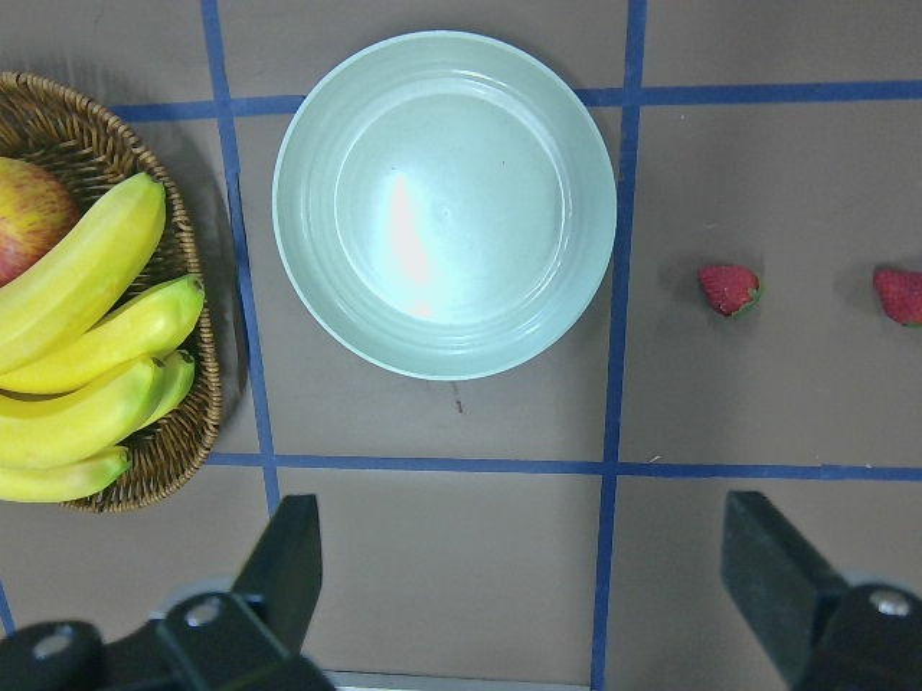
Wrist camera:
<question>How do I get my jaws over to the red strawberry at (731, 287)? Need all three directions. Answer in millimeters. Just the number. Use signs: + is right and down and forward.</question>
<answer>131, -23, 239</answer>
<question>How do I get my jaws over to the plate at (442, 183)? Need all three directions. Answer in millimeters. Just the number. Use signs: + is right and down and forward.</question>
<answer>-35, -82, 261</answer>
